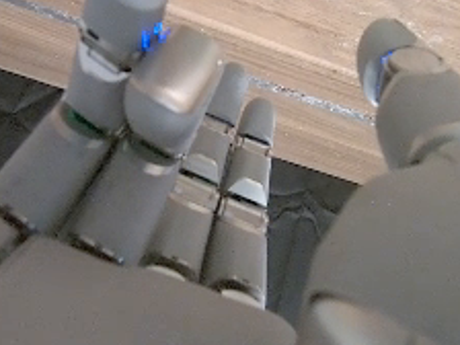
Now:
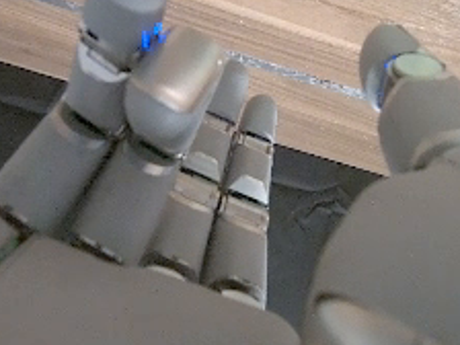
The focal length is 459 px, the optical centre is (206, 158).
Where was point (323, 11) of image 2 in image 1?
[279, 23]
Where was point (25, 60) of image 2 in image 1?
out of view
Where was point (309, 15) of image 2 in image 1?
[266, 26]
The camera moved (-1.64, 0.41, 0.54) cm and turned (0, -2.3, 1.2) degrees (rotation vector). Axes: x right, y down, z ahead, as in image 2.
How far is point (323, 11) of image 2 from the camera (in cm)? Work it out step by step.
Same point in image 1: (279, 23)
Lens distortion: small, but non-square pixels can throw off triangulation
Estimated depth: about 28.9 cm
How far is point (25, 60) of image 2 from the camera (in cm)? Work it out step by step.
Same point in image 1: out of view, so can't triangulate
Estimated depth: about 56.0 cm
